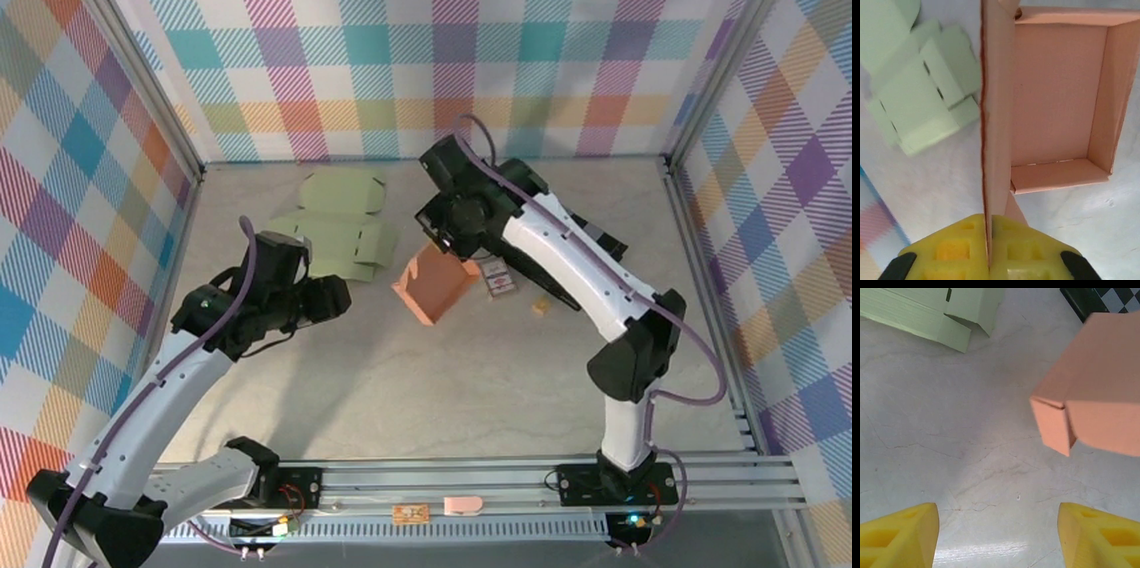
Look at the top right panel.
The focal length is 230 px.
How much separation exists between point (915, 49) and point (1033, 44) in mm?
234

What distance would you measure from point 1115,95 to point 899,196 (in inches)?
20.45

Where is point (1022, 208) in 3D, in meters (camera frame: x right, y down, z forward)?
(0.038, 0.115, 0.387)

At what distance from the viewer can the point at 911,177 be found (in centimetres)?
50.2

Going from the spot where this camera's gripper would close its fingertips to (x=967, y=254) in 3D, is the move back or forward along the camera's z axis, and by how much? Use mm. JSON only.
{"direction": "back", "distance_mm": 23}

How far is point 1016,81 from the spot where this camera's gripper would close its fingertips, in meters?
0.15

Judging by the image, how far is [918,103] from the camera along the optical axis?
0.39 metres

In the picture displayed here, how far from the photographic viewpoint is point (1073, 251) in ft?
0.21

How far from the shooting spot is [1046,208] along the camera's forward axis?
366mm

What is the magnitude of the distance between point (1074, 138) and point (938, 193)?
1.073ft

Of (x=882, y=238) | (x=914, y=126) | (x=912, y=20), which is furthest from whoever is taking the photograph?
(x=882, y=238)

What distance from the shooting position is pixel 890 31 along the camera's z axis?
370 mm

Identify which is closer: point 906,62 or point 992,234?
point 992,234

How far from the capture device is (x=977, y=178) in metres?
0.41

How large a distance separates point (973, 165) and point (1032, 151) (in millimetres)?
184

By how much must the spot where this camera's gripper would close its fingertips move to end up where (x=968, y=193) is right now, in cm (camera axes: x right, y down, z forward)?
(-5.6, 6.7, 34.3)

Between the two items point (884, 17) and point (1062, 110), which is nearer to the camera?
point (1062, 110)

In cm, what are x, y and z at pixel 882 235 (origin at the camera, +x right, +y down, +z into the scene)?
(-32.8, 26.5, 61.0)

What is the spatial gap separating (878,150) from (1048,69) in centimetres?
46.7

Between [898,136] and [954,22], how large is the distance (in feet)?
0.77

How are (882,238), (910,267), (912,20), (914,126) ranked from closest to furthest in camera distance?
(910,267), (912,20), (914,126), (882,238)

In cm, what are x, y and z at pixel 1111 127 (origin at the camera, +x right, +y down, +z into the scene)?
(10.6, -1.2, 22.4)

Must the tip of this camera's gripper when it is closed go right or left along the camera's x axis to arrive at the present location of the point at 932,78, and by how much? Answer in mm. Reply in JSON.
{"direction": "left", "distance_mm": 102}

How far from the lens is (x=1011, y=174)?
23.8cm

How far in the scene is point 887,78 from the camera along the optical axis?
1.330 ft

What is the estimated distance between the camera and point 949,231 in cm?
7.4

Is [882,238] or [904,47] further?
[882,238]
